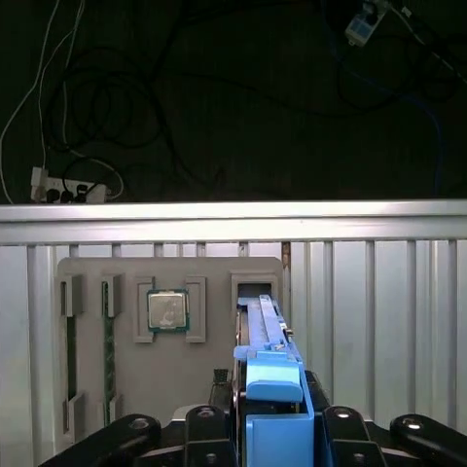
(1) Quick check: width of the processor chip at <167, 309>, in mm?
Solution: My estimate is 37 mm.
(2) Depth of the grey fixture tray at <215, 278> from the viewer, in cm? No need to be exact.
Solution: About 35 cm.
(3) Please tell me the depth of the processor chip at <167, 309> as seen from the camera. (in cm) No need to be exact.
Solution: The depth is 34 cm.
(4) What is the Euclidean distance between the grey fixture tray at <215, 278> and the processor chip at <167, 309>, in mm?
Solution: Roughly 51 mm in a straight line.
